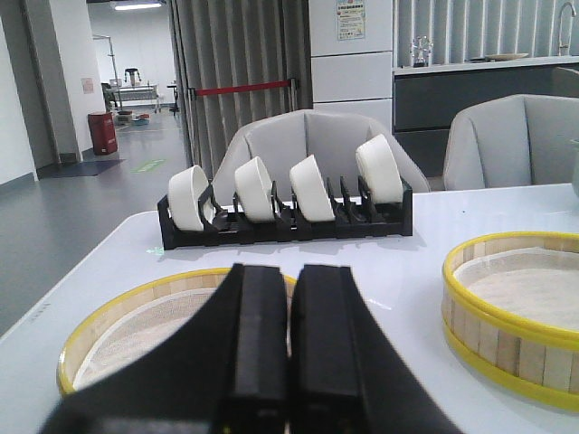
Point (203,380) lies at roughly 0.071 m from the camera.
In the comparison between point (511,316) and point (361,254), the closer to the camera is point (511,316).
From where the picture was taken, point (491,394) is about 0.367 m away.
The direct distance between point (426,247) and point (361,254) works out to 0.100 m.
Of point (288,360) and point (495,410), the one with the larger depth is point (495,410).
